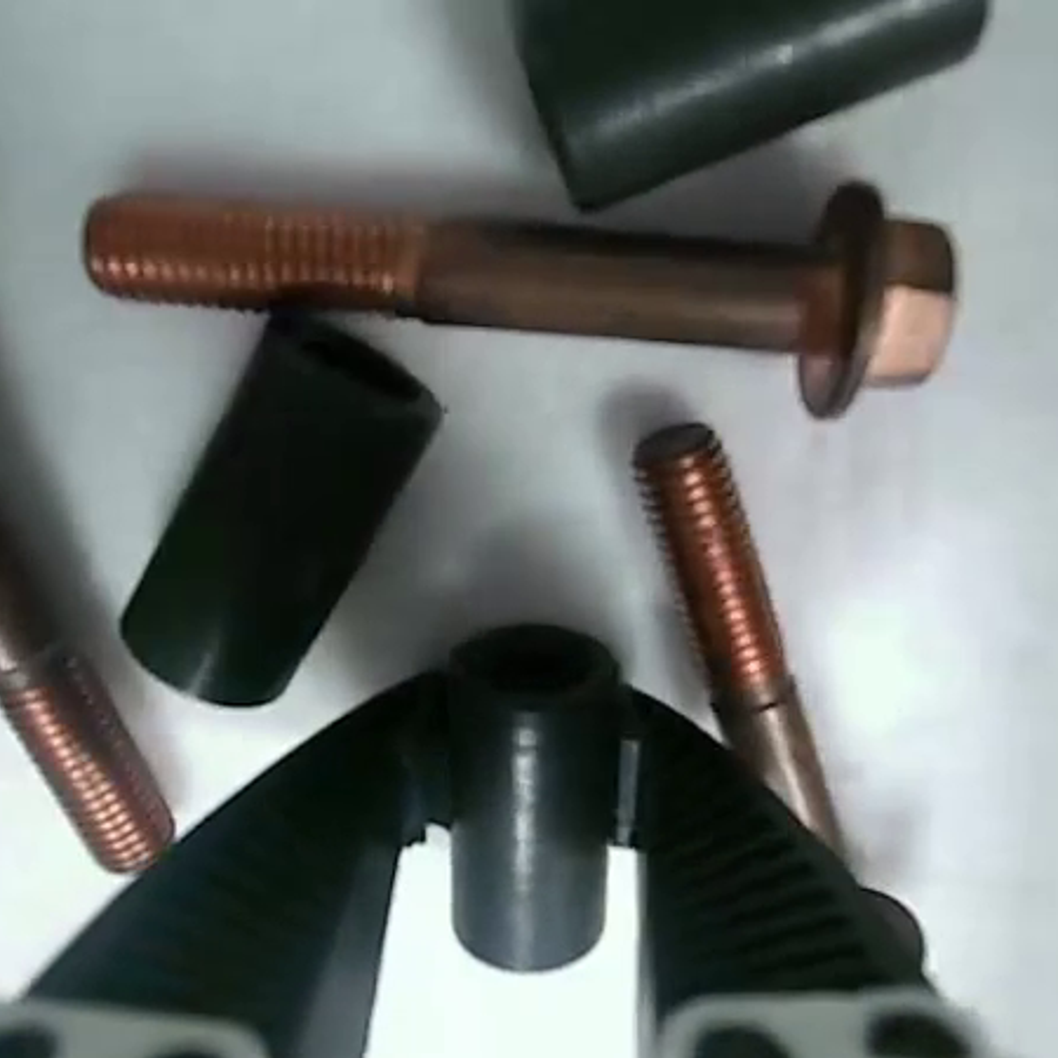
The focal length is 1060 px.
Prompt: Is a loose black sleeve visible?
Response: Yes

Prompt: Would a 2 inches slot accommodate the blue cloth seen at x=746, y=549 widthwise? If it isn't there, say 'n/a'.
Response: n/a

